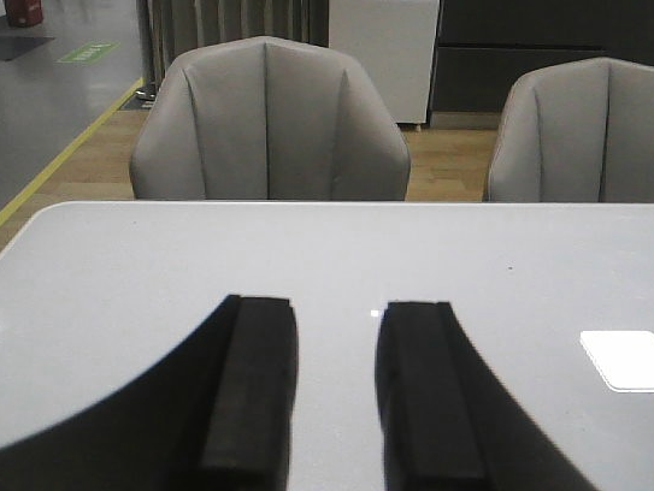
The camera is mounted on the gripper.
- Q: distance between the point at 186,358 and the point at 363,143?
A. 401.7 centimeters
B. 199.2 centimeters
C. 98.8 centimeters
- C
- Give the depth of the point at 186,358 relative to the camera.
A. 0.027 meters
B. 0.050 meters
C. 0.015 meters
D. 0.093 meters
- D
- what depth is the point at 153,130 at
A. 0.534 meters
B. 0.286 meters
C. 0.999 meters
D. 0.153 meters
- C
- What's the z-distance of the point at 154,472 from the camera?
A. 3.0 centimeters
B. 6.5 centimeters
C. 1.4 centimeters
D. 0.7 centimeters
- B
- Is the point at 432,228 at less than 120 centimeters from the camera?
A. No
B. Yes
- B
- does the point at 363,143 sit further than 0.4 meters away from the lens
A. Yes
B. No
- A
